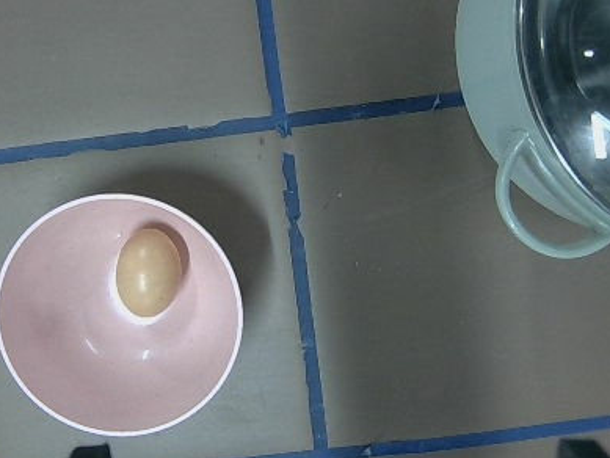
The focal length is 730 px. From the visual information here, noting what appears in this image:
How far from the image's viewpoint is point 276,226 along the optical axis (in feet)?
1.617

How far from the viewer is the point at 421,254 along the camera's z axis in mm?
498

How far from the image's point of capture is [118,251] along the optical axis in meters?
0.486

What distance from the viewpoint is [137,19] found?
467 millimetres

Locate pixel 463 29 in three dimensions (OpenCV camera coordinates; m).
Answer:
(0.093, -0.117, 0.425)

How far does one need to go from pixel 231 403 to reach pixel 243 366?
0.029 m

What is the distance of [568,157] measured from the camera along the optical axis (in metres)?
0.354

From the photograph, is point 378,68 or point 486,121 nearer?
point 486,121

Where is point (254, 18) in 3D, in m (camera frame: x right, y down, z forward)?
(-0.033, -0.138, 0.469)

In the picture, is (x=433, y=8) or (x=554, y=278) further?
(x=554, y=278)

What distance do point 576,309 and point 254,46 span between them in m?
0.282

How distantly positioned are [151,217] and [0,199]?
0.108 m

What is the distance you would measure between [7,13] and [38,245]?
156 millimetres

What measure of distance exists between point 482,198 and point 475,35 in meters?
0.128

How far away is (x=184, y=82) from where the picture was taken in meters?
0.475

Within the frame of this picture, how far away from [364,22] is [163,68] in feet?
0.444

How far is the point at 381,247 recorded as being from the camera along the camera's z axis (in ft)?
1.630

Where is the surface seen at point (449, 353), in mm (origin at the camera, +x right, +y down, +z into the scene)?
(99, 86, 510)

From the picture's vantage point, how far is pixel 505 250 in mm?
499

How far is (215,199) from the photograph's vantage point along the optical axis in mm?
489

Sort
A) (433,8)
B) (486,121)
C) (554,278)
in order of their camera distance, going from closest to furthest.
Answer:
(486,121)
(433,8)
(554,278)

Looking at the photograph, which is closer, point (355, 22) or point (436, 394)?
point (355, 22)

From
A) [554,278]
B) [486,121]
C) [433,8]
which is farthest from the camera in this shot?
[554,278]
